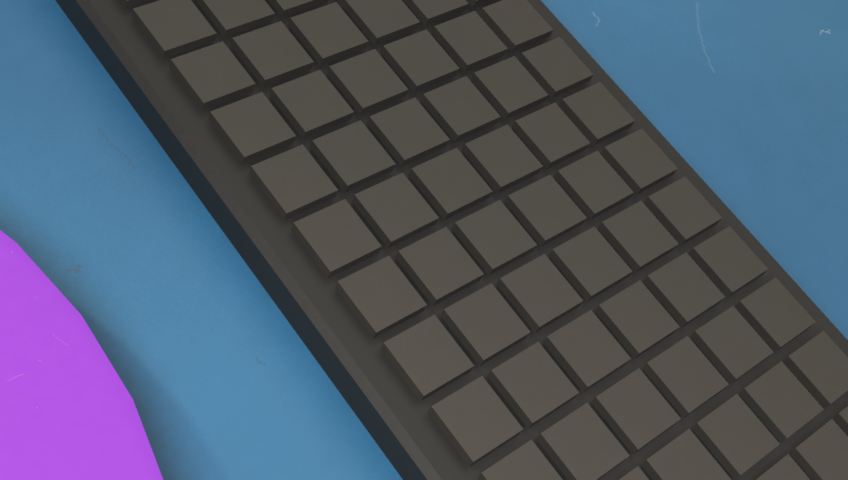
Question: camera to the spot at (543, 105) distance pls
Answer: 0.345 m

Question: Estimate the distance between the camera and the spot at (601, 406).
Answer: 0.291 m

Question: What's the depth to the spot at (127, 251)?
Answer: 0.296 m

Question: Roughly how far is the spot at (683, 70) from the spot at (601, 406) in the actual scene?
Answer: 0.146 m

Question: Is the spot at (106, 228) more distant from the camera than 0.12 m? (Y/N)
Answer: Y

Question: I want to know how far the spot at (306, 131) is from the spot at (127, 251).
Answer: 0.055 m

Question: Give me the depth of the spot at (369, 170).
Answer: 0.310 m

